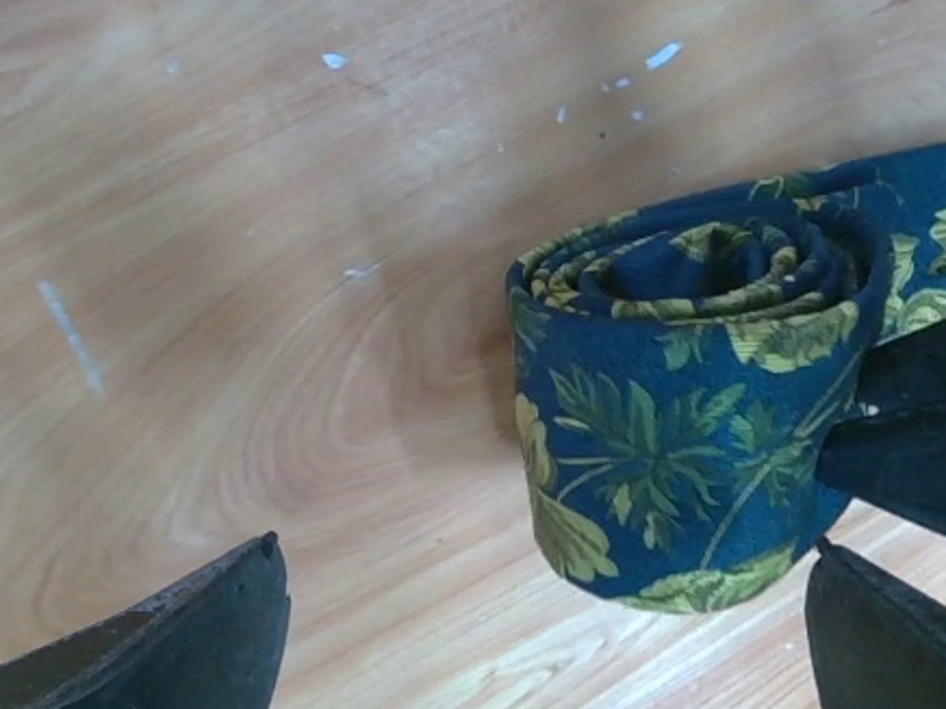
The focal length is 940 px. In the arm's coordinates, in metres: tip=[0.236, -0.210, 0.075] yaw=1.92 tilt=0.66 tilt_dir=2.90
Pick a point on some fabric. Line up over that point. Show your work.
Fabric: pixel (708, 308)
Going straight down, the gripper lands at: (423, 424)
Offset right in the picture ≈ 0.036 m
Offset up in the picture ≈ 0.034 m
Picture right, in the arm's axes = (cos(yaw), sin(yaw)) = (cos(1.92), sin(1.92)) = (-0.342, 0.940)
Picture up, in the arm's axes = (-sin(yaw), cos(yaw)) = (-0.940, -0.342)
Move = offset right × picture right + offset up × picture up = 0.036 × (-0.342, 0.940) + 0.034 × (-0.940, -0.342) = (-0.044, 0.022) m
Goal = tip + move = (0.236, -0.210) + (-0.044, 0.022) = (0.192, -0.188) m
Length of the move = √((-0.044)² + 0.022²) = 0.049 m
Lined up before moving (within 0.02 m)? 0.049 ≥ 0.02, so no
